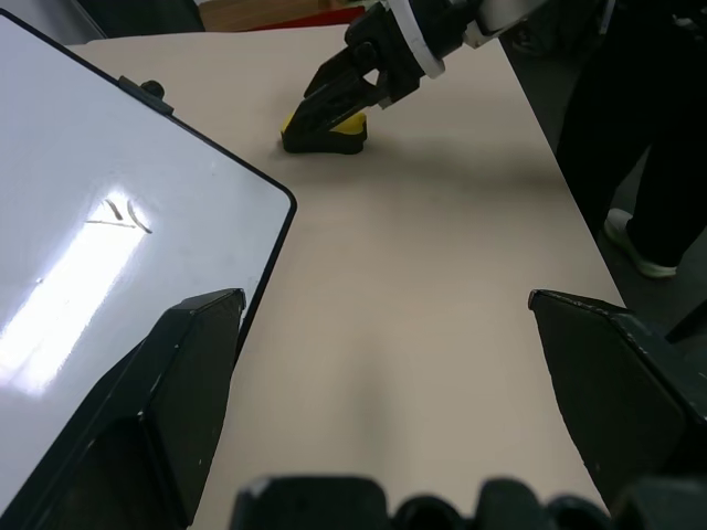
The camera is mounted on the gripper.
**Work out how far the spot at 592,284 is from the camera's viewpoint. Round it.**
Around 25 cm.

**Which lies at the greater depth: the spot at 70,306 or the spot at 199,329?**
The spot at 70,306.

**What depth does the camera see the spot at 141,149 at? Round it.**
Roughly 23 cm.

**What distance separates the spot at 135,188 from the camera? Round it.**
I'd say 21 cm.

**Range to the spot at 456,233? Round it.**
29 cm.

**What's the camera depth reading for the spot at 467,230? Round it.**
The depth is 29 cm.

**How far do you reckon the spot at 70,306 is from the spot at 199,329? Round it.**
Just about 13 cm.

